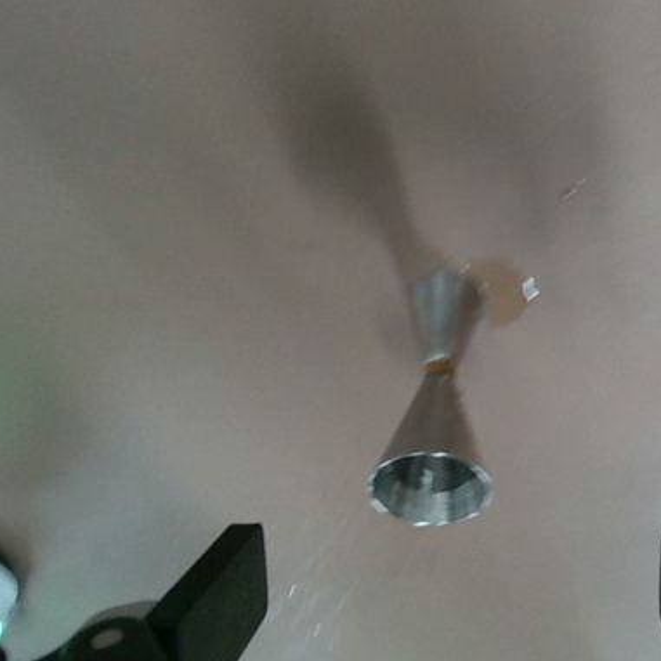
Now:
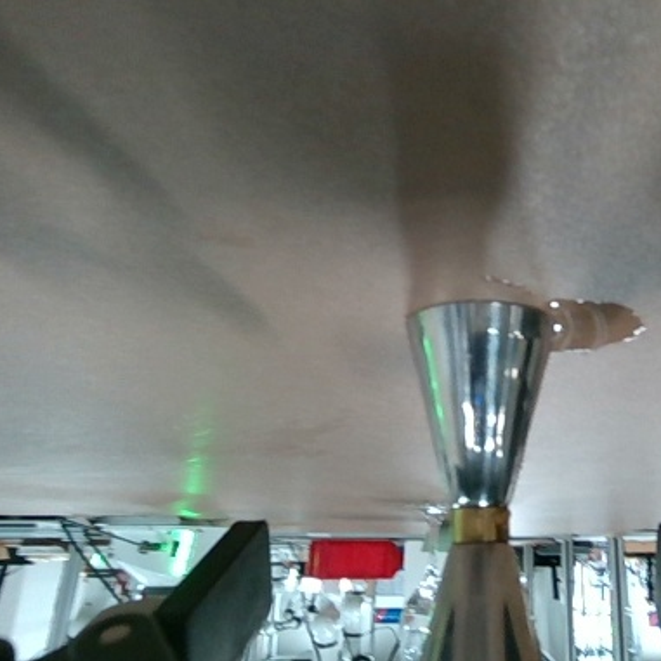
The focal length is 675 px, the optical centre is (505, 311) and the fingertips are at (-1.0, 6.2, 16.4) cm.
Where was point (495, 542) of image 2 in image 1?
[441, 374]
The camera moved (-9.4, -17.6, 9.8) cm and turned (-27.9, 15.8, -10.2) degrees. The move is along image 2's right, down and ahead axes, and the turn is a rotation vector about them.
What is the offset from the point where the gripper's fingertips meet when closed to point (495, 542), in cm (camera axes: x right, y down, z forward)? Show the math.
Match in image 1: (441, 374)
Lens distortion: small
Without the rotation = (441, 374) rotated by (27.9, -15.8, 10.2) degrees = (246, -12)
Shift in y = -12 - 542 = -554 px
Pixels from centre = -12 - 311 = -323 px
Depth = (focal length × move down - pixels from centre × move ahead) / shift = (675 × (-17.6) - (-323) × 9.8) / (-554) = (-11880 - (-3165.4)) / (-554) = -8714.6 / (-554) = 15.7 cm
Right of the camera = (x - centre x) × depth / focal length = (495 - 505) × 15.7 / 675 = -0.2 cm
Down from the camera = (y - centre y) × depth / focal length = (542 - 311) × 15.7 / 675 = 5.4 cm
Offset = (right, down, depth) - fingertips = (-0.2, 5.4, 15.7) - (-1.0, 6.2, 16.4) = (0.8, -0.8, -0.7) cm
Between the fingers? yes
